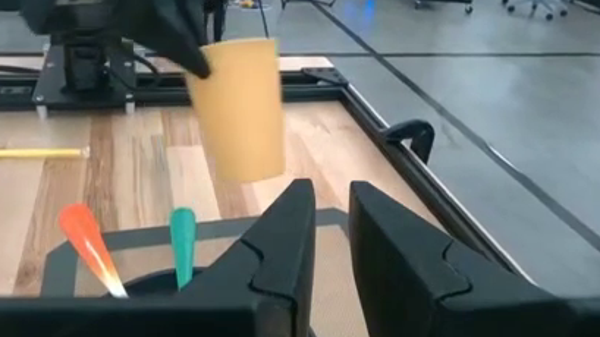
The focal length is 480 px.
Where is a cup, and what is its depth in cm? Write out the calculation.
Pixel: (238, 95)
Edge pixels: (228, 42), (244, 182)
Apparent size = sqrt((244 - 228)^2 + (182 - 42)^2) = 141 px
True size: about 10.9 cm
Depth = focal length * true size / apparent size = 480 * 10.9 / 141 = 37.1 cm
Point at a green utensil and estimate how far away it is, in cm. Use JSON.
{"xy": [184, 224], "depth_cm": 31.3}
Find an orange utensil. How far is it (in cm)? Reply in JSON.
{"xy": [75, 217], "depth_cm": 29.5}
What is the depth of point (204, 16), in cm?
37.9
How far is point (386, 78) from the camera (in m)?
3.05
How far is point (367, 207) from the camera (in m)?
0.09
